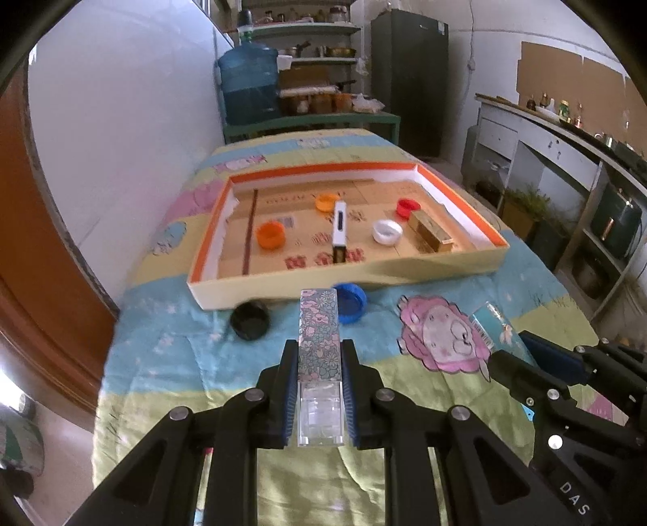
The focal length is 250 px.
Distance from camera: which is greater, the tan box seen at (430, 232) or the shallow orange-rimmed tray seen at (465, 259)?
The tan box.
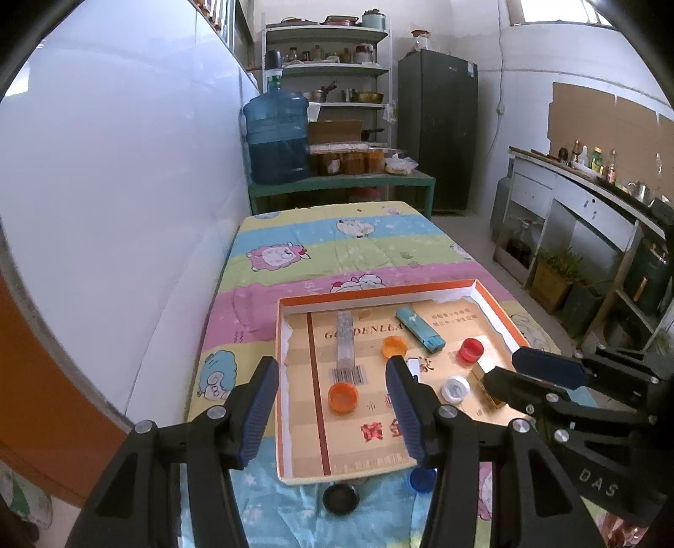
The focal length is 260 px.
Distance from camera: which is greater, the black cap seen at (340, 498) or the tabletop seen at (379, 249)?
The tabletop.
